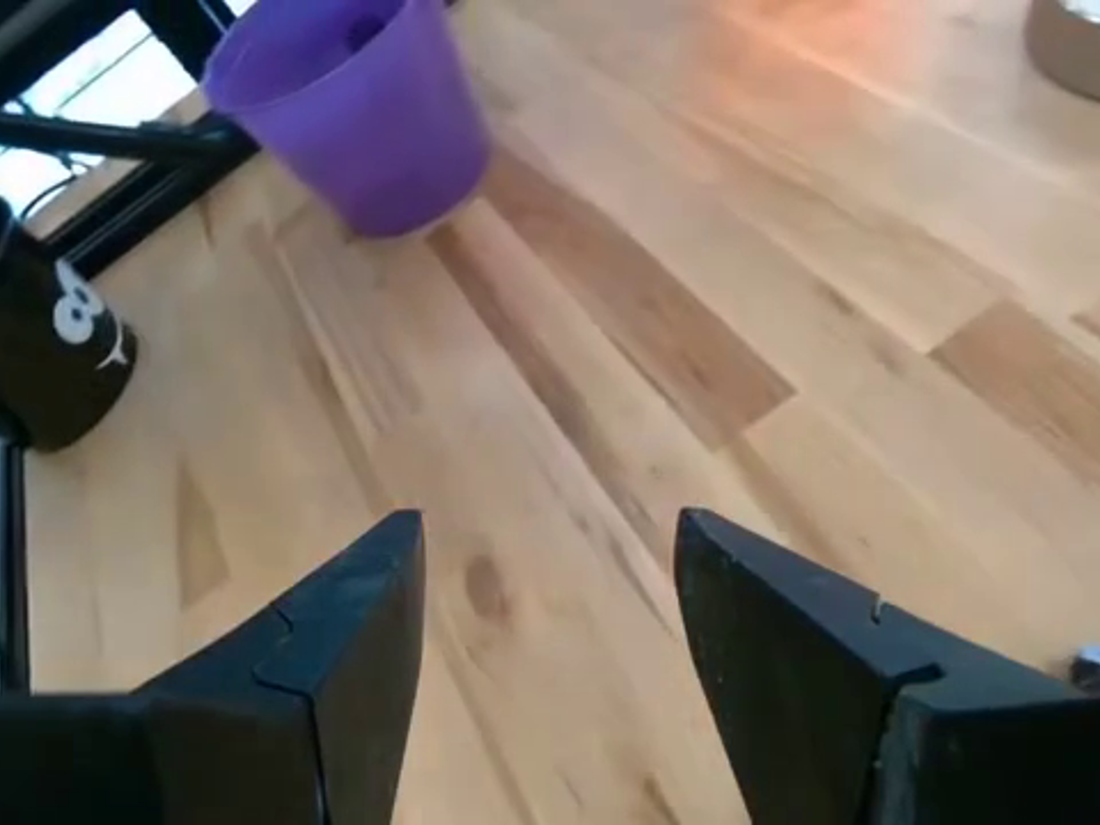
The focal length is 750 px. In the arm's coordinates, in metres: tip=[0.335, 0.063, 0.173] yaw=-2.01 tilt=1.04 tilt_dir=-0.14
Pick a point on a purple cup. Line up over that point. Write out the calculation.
Purple cup: pixel (335, 76)
Going straight down, the gripper lands at: (771, 753)
Offset right in the picture: about -0.129 m
Offset up in the picture: about 0.301 m
Picture right, in the arm's axes = (cos(yaw), sin(yaw)) = (cos(-2.01), sin(-2.01)) = (-0.425, -0.905)
Picture up, in the arm's axes = (-sin(yaw), cos(yaw)) = (0.905, -0.425)
Move = offset right * picture right + offset up * picture up = -0.129 * (-0.425, -0.905) + 0.301 * (0.905, -0.425) = (0.327, -0.011) m
Target = tip + move = (0.335, 0.063) + (0.327, -0.011) = (0.662, 0.052) m
Length of the move = sqrt(0.327^2 + (-0.011)^2) = 0.327 m
Lined up to begin with (within 0.02 m)? 0.327 >= 0.02, so no
